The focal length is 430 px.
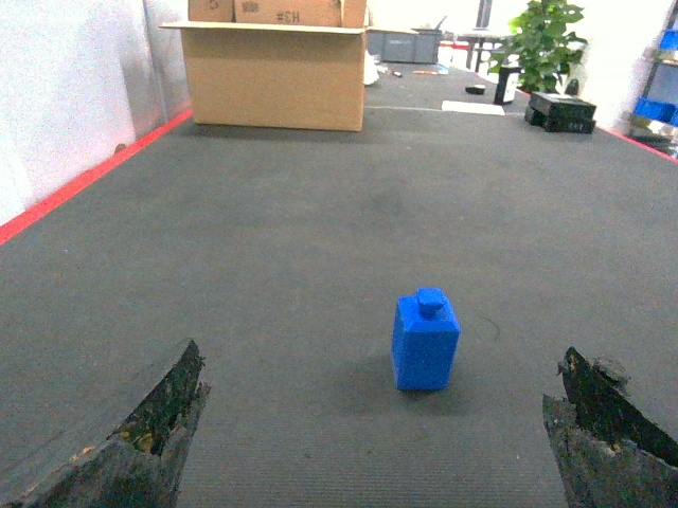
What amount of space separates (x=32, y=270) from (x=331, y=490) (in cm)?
46.7

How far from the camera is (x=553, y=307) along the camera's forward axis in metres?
0.49

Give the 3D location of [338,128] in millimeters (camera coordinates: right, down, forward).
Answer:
(-27, -363, 1151)

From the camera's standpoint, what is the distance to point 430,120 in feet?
4.40

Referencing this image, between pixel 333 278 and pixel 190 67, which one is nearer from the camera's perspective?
pixel 333 278

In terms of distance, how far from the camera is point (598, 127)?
133.2cm

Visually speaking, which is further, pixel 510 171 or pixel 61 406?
pixel 510 171

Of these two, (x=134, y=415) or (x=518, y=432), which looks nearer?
(x=134, y=415)

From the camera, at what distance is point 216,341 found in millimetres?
429

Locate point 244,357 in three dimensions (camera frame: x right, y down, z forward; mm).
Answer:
(-100, 90, 411)

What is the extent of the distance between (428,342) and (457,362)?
0.264 ft

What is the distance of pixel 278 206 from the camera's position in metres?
0.72

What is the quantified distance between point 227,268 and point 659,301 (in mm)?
532

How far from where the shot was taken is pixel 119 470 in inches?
2.65

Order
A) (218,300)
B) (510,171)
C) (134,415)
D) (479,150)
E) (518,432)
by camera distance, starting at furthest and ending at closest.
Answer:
1. (479,150)
2. (510,171)
3. (218,300)
4. (518,432)
5. (134,415)

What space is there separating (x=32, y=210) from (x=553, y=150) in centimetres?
112.8

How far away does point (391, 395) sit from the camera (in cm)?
37.6

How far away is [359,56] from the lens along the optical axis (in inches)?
40.89

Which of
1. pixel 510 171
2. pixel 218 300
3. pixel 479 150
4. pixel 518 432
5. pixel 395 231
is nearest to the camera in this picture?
pixel 518 432

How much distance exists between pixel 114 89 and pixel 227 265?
2.142 ft

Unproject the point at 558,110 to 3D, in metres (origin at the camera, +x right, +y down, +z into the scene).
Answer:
(0.602, -0.439, 1.221)

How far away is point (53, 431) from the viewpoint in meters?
0.33

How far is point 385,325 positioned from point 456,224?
0.29 metres
